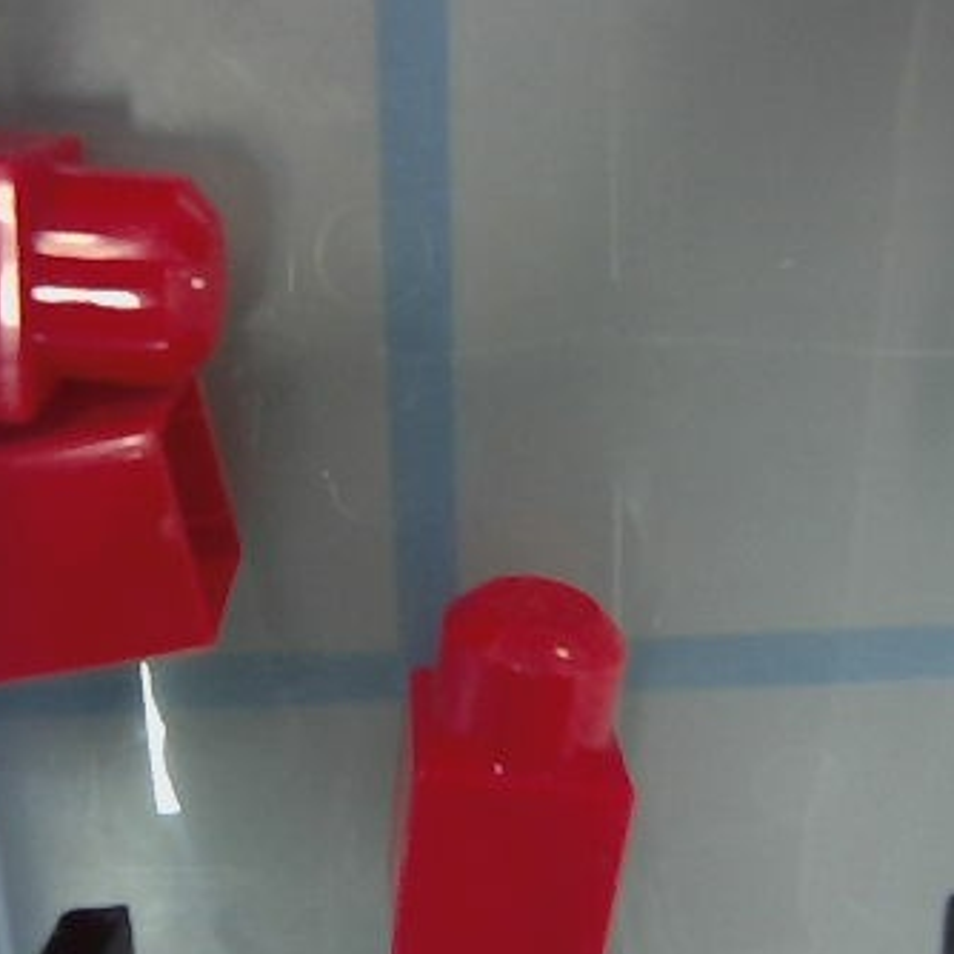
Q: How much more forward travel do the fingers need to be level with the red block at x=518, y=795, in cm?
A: about 2.0 cm
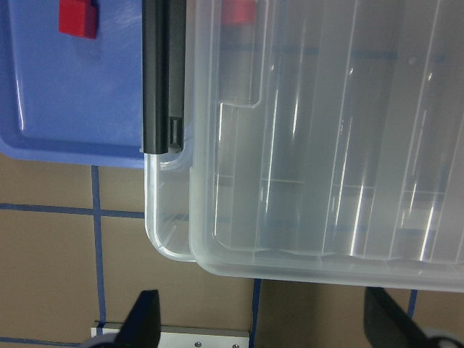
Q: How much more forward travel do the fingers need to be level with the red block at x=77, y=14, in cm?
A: about 25.5 cm
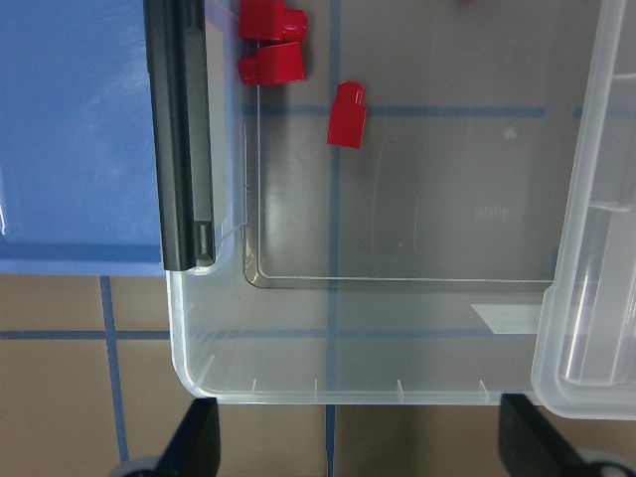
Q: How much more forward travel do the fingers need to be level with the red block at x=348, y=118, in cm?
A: about 26.9 cm
